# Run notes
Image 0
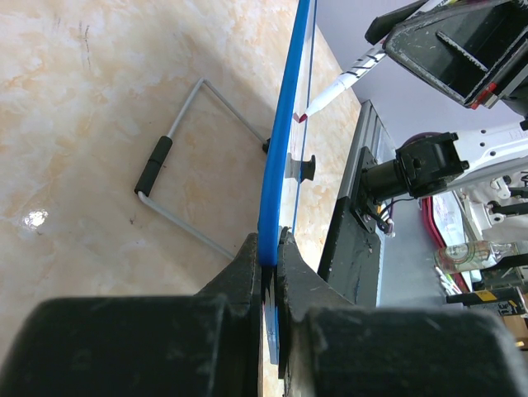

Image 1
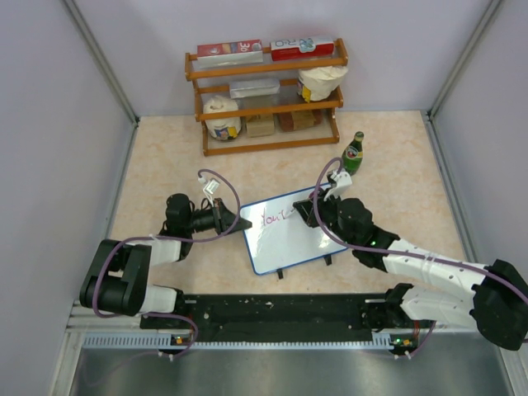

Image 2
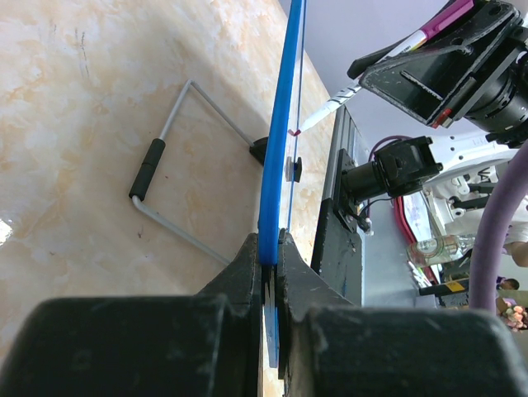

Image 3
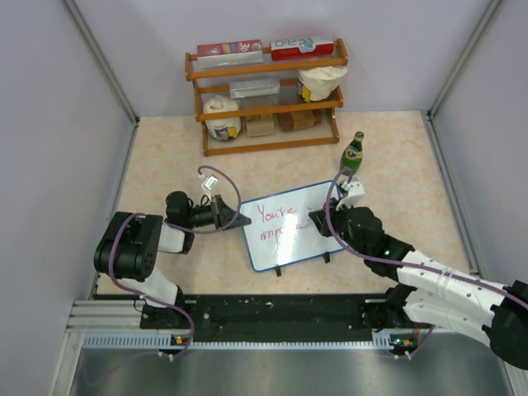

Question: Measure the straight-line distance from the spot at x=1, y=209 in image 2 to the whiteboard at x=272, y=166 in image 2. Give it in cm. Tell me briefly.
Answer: Approximately 14.0 centimeters.

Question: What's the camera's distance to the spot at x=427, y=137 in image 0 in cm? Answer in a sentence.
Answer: The camera is 48.7 centimeters from the spot at x=427, y=137 in image 0.

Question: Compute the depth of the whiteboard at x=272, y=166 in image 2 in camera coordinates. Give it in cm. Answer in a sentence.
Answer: It's roughly 10.3 centimeters from the lens.

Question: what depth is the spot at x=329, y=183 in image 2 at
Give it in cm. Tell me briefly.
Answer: 54.2 centimeters, roughly.

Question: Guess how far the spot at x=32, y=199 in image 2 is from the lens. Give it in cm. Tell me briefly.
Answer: Looks like 16.6 centimeters.

